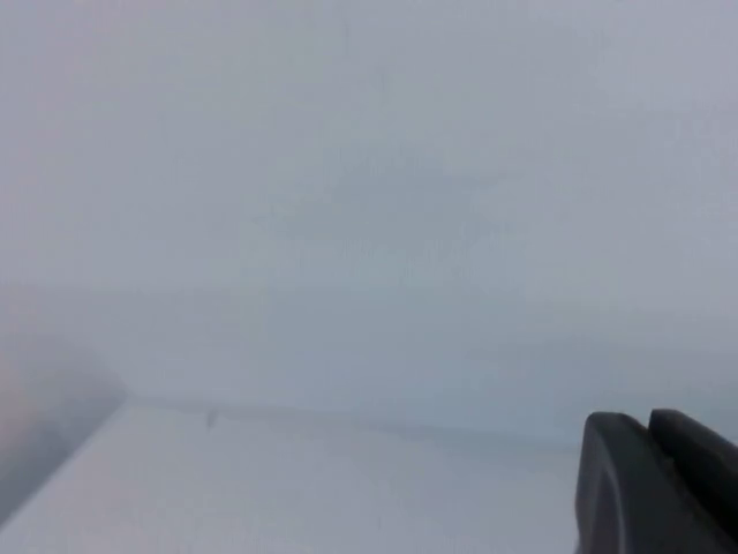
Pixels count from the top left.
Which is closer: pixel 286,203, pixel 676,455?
Pixel 676,455 is closer to the camera.
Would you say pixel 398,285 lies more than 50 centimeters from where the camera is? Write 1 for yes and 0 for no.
1
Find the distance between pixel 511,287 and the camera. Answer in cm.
Somewhere near 55.8 centimeters.
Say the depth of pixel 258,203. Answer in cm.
That's 59.1 centimeters.
